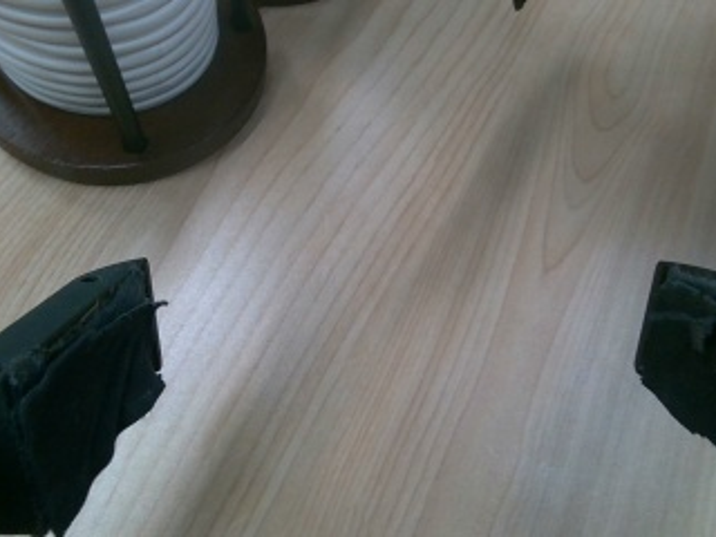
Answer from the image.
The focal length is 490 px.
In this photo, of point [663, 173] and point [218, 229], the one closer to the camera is point [218, 229].
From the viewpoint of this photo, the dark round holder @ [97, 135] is 0.157 m away.
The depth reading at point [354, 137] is 0.188 m.
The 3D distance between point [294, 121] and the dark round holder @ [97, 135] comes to 0.069 m.
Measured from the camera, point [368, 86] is 0.199 m away.
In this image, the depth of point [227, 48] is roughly 0.178 m.
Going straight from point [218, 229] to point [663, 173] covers 0.186 m.
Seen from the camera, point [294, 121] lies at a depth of 0.186 m.
